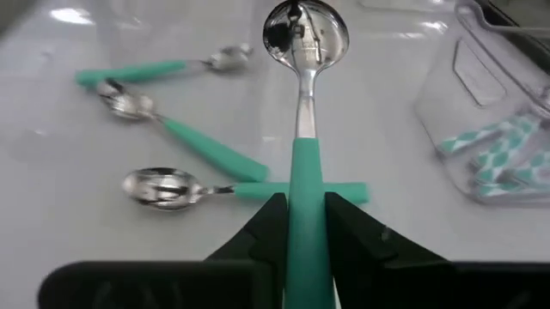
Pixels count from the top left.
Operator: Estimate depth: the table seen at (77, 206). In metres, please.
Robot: About 0.214 metres from the camera.
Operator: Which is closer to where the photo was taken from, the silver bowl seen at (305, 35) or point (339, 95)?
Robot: Going with the silver bowl seen at (305, 35).
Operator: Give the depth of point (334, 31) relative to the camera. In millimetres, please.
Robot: 135 millimetres, roughly.
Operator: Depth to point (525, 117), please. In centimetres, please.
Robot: About 30.8 centimetres.
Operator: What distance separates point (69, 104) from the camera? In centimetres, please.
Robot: 28.0 centimetres from the camera.
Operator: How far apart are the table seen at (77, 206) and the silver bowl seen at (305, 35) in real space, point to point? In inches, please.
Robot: It's about 8.3 inches.
